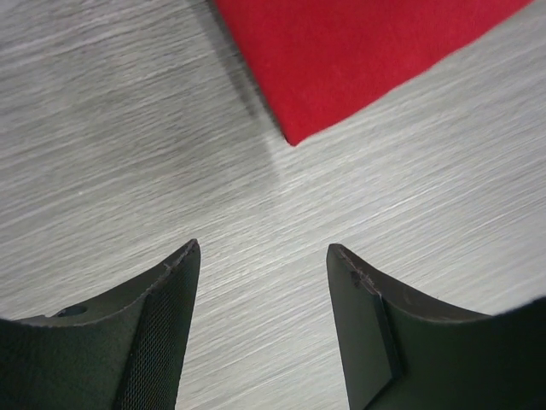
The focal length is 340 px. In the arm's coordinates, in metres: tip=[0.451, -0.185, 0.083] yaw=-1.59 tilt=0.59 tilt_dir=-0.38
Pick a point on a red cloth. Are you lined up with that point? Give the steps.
Red cloth: at (322, 57)
Spot straight below the gripper: (242, 202)
Offset right in the image ≈ 0.040 m
Offset up in the image ≈ 0.083 m
Image right, in the arm's axes = (cos(yaw), sin(yaw)) = (cos(-1.59), sin(-1.59)) = (-0.019, -1.000)
Image up, in the arm's axes = (-sin(yaw), cos(yaw)) = (1.000, -0.019)
Move = offset right * image right + offset up * image up = 0.040 * (-0.019, -1.000) + 0.083 * (1.000, -0.019) = (0.082, -0.042) m
Target = tip + move = (0.451, -0.185) + (0.082, -0.042) = (0.533, -0.227) m
Length of the move = sqrt(0.082^2 + (-0.042)^2) = 0.092 m
Lined up (within 0.02 m)? 0.092 >= 0.02, so no
